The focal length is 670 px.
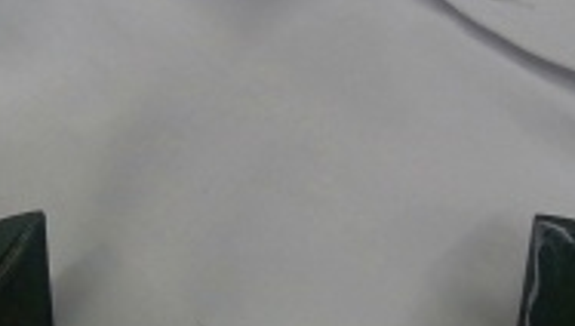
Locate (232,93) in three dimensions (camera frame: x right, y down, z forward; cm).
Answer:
(-1.0, -1.2, 12.2)

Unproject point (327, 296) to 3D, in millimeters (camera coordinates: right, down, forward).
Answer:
(6, 21, 104)

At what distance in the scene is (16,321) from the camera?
0.075 metres

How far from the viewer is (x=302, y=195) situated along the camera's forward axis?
0.113 m

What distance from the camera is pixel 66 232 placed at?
0.107 meters

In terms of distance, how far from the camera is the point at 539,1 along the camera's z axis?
14.2 cm

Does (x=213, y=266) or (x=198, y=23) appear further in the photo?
(x=198, y=23)

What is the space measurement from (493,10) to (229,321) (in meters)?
0.082

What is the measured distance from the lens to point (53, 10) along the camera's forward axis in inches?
5.02

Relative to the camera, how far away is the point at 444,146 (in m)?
0.120

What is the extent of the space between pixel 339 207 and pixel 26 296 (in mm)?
54

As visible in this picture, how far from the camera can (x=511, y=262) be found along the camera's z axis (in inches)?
4.28

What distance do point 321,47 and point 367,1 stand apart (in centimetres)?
1.6

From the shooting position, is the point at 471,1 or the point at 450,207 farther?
the point at 471,1

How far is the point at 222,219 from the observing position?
110 mm

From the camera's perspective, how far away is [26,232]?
0.082 m

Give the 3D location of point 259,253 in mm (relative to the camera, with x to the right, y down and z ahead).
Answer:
(-5, 15, 107)

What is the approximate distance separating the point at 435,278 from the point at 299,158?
0.030m

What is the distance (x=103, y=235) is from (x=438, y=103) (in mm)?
64

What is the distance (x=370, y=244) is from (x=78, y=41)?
66mm

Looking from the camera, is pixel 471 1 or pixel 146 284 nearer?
pixel 146 284
